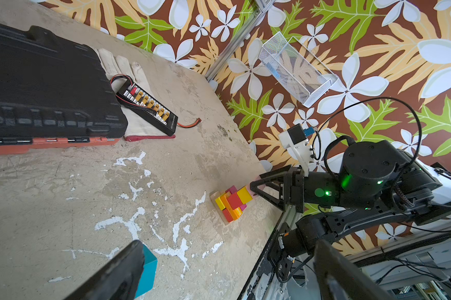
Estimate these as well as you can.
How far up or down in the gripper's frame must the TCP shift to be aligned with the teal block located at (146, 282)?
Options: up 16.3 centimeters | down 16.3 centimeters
down 16.3 centimeters
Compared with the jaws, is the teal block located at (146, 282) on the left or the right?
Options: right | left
left
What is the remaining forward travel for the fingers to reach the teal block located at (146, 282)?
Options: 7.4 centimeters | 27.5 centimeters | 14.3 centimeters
7.4 centimeters
